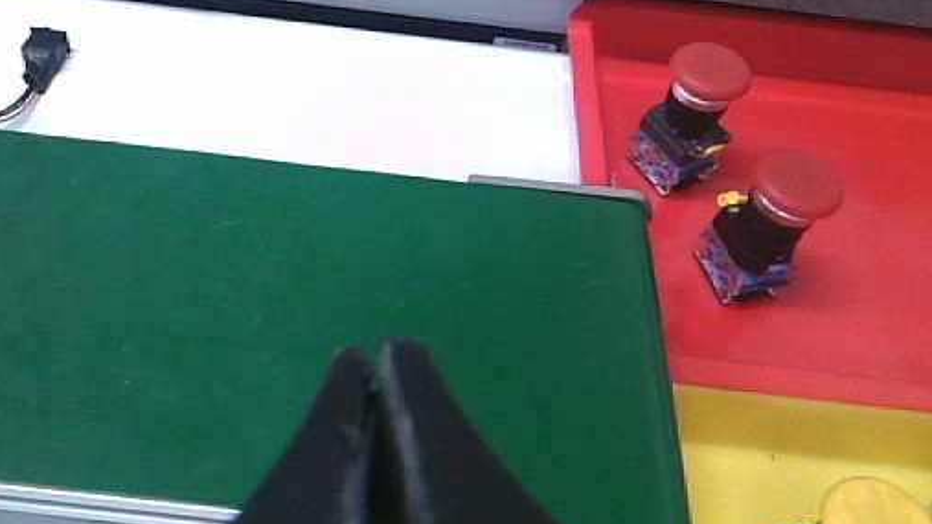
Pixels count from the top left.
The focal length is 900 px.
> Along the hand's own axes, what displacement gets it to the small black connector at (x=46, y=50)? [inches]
left: 7.2 in, down: 1.8 in, forward: 15.8 in
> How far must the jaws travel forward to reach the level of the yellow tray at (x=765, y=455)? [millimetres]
216 mm
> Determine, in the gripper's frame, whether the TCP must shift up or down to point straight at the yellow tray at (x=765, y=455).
down
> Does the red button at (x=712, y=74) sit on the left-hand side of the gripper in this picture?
nope
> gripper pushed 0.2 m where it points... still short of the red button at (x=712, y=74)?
yep
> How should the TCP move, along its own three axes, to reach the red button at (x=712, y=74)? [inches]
right: 6.4 in, down: 1.5 in, forward: 12.5 in
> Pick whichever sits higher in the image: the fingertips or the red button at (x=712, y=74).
the red button at (x=712, y=74)
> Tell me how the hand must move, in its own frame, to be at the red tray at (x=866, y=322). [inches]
right: 9.2 in, down: 5.8 in, forward: 10.8 in
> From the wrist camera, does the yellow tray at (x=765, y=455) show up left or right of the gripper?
right
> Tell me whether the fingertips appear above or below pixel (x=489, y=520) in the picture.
above
